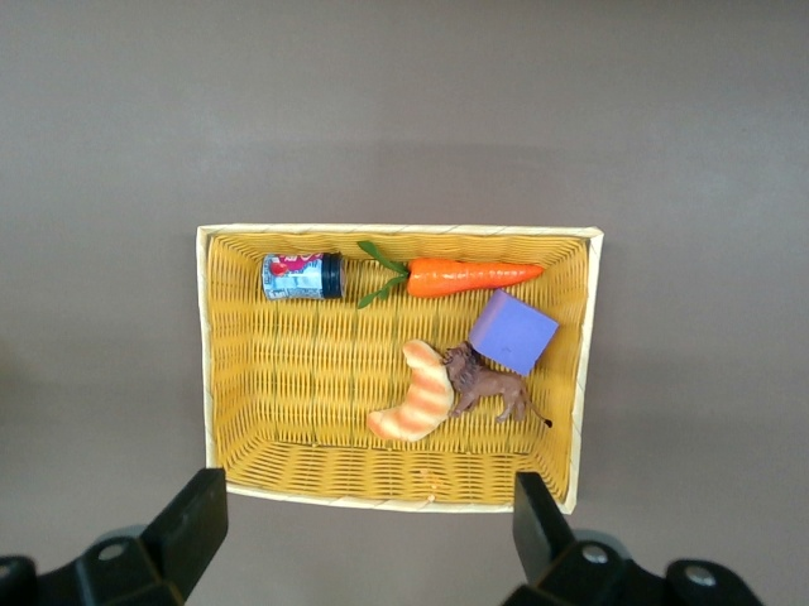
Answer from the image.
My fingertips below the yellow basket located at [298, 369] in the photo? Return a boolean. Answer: True
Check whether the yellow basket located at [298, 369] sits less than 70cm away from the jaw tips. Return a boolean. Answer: True
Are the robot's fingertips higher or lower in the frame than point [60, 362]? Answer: Lower
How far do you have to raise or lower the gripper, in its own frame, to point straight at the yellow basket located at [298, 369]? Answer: 5.8cm down
